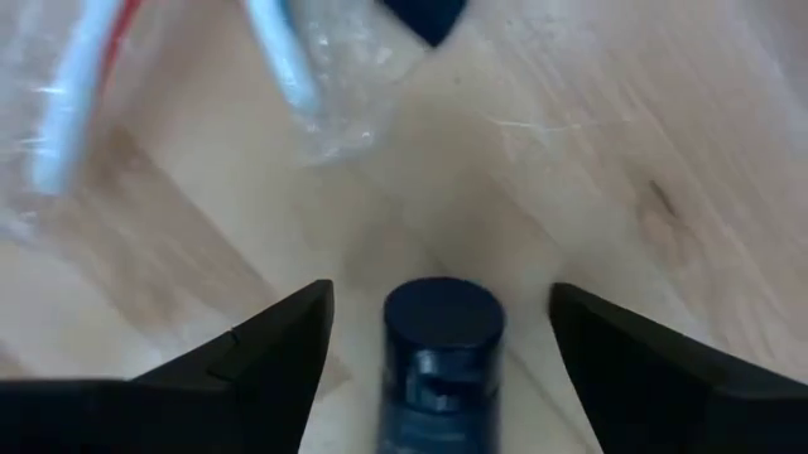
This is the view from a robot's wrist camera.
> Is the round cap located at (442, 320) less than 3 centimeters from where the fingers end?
Yes.
